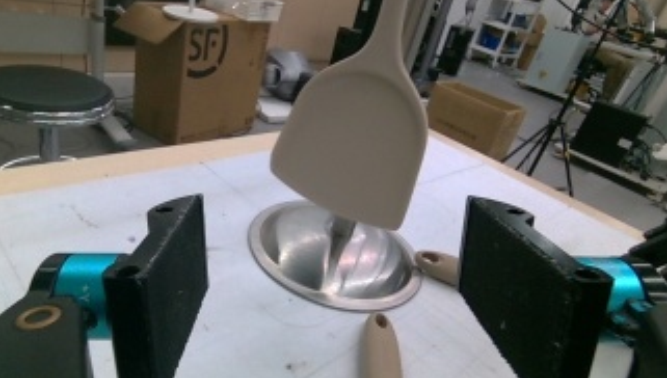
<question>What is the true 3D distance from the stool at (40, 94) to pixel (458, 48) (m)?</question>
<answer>~3.567 m</answer>
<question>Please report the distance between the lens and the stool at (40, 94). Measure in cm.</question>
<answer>The camera is 100.0 cm from the stool at (40, 94).</answer>
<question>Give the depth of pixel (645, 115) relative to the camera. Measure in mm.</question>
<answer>2801 mm.</answer>
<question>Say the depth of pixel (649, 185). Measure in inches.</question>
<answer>Around 110.2 in.</answer>
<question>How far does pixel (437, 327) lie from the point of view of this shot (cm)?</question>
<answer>The depth is 33.4 cm.</answer>
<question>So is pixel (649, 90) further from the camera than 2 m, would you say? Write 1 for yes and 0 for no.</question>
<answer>1</answer>
